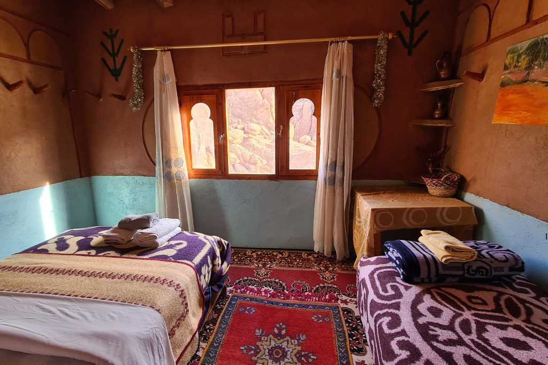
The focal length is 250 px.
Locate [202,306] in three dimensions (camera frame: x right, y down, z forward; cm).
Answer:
(-48, 83, 166)

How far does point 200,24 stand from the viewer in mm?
2770

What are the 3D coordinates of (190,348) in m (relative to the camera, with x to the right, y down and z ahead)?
(-0.51, 1.01, 1.50)

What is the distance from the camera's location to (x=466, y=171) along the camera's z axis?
7.27ft

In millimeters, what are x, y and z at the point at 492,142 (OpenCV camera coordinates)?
(1706, -309, 1923)

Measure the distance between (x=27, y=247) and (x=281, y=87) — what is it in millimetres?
3230

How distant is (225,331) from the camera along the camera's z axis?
5.91 feet

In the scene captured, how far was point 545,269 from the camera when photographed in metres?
1.48

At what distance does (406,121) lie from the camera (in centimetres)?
267

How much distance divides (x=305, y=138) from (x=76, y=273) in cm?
232

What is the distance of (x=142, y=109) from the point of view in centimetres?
305

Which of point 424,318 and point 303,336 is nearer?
point 424,318

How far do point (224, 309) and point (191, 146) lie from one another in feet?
6.31

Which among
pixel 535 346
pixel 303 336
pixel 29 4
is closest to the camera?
pixel 535 346

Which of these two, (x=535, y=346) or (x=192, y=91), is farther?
(x=192, y=91)

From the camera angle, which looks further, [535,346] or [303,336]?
[303,336]

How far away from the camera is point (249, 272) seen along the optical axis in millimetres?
2572

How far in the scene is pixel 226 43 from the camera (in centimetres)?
276

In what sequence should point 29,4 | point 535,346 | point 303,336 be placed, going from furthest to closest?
point 29,4 > point 303,336 > point 535,346

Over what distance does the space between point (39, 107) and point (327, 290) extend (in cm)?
361

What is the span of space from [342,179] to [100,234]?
7.55ft

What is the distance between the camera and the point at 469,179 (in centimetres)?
216

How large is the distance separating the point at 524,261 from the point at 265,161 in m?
2.33
